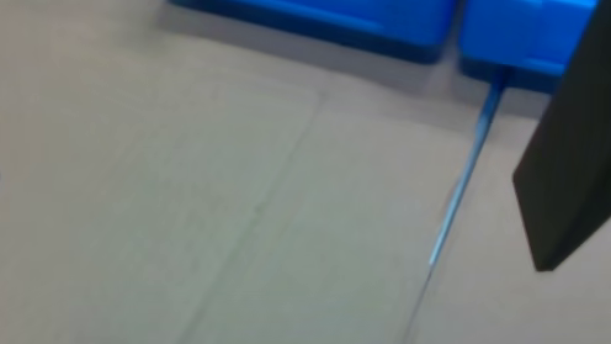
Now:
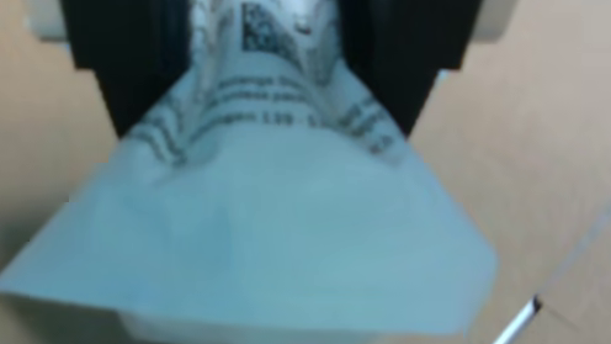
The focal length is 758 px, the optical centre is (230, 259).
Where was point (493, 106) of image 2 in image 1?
out of view
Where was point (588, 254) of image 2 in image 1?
out of view
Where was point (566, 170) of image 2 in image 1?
out of view
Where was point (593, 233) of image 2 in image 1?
out of view
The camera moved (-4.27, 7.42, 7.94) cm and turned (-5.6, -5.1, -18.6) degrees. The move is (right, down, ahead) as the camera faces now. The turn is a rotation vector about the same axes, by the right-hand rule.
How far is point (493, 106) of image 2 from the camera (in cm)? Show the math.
Match in image 1: out of view, so can't triangulate
Estimated depth ≈ 17.9 cm
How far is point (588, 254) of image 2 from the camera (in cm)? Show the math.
Match in image 1: out of view, so can't triangulate
Estimated depth ≈ 16.0 cm
